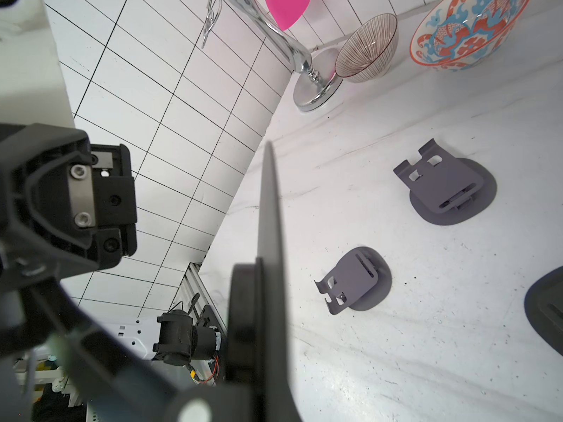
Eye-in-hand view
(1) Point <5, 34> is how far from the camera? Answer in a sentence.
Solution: Point <5, 34> appears at a camera distance of 3 inches.
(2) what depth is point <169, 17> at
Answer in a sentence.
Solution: The distance from the camera to point <169, 17> comes out to 22 inches.
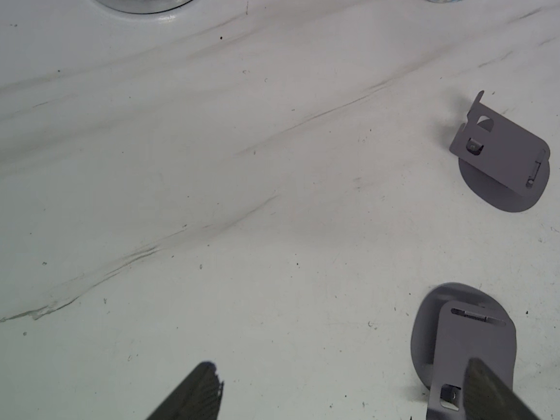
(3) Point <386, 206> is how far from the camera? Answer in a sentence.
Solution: Point <386, 206> appears at a camera distance of 11 inches.
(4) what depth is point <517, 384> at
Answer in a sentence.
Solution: The distance from the camera to point <517, 384> comes out to 9 inches.
